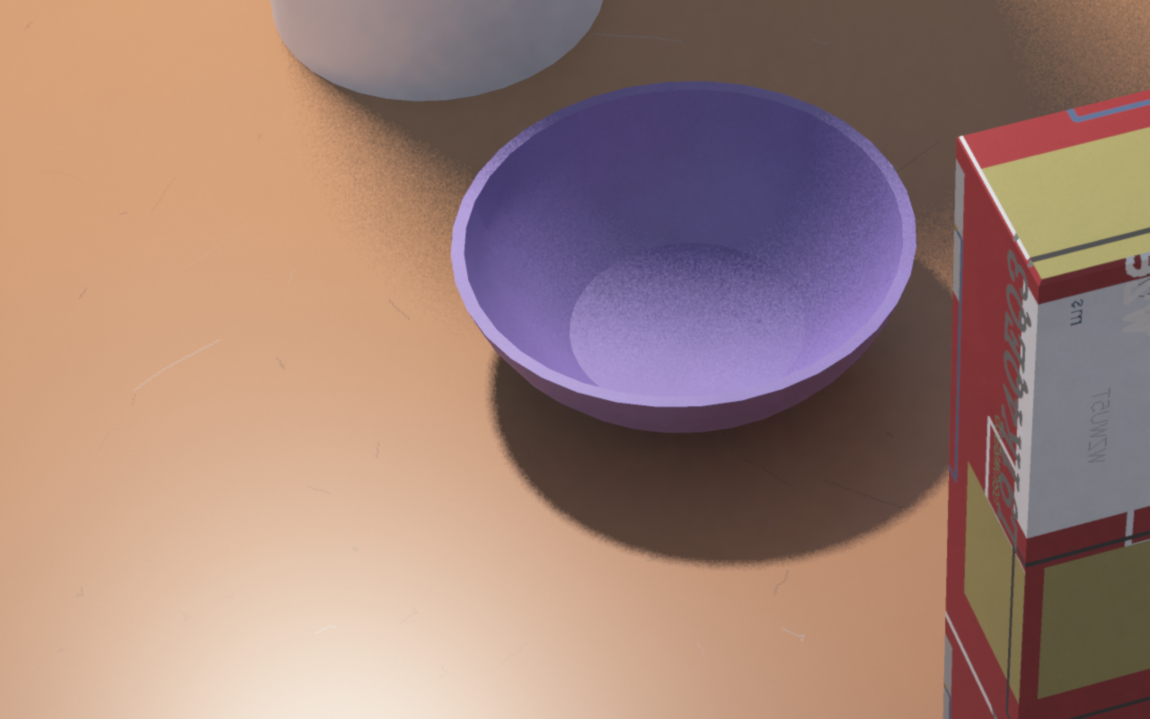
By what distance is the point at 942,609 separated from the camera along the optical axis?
771 millimetres

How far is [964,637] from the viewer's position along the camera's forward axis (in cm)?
68.3

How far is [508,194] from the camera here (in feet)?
2.731

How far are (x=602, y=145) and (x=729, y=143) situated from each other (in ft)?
0.100

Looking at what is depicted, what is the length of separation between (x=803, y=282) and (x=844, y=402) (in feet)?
0.116

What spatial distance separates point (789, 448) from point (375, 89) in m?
0.161

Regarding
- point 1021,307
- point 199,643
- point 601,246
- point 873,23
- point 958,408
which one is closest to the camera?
point 1021,307

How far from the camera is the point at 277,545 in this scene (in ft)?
2.609

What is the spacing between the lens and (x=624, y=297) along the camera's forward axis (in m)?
0.837

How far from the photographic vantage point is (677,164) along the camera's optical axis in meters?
0.849

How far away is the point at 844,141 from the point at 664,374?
0.230ft

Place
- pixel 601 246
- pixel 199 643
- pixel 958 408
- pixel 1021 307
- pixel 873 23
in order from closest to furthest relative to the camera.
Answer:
pixel 1021 307 → pixel 958 408 → pixel 199 643 → pixel 601 246 → pixel 873 23

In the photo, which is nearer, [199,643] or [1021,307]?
[1021,307]

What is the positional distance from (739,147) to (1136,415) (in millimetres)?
254

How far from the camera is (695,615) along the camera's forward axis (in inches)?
30.46

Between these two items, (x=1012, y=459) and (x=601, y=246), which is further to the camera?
(x=601, y=246)

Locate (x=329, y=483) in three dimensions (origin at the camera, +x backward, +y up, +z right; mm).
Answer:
(-807, -28, -56)

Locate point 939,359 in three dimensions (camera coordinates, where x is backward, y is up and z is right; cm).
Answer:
(-82.3, 0.0, 8.5)

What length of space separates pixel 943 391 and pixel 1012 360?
213 mm

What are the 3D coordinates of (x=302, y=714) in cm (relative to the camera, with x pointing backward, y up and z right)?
(-76.1, -7.6, -5.9)

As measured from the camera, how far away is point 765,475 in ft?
2.627

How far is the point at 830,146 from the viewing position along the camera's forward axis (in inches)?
32.81

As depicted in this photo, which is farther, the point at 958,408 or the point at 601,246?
the point at 601,246
